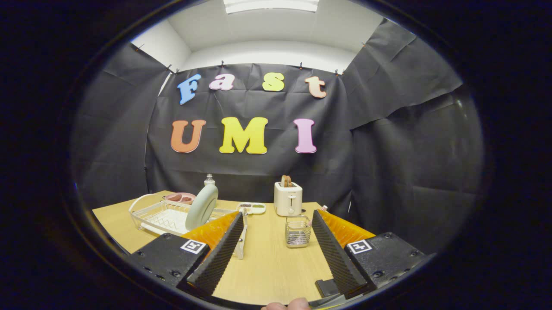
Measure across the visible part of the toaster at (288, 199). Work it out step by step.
Physical size ≈ 13.4 cm
Opposite edges: (274, 199), (302, 199)
Size in pixels = 302 - 274 = 28 px
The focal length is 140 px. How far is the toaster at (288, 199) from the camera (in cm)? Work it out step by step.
Distance = focal length × physical size / size in pixels = 140 × 13.4 / 28 = 67.0 cm
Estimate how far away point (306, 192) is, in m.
1.003
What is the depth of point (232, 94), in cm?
93.5
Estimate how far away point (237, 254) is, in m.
0.262
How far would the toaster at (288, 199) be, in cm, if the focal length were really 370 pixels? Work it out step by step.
Distance = focal length × physical size / size in pixels = 370 × 13.4 / 28 = 177.1 cm
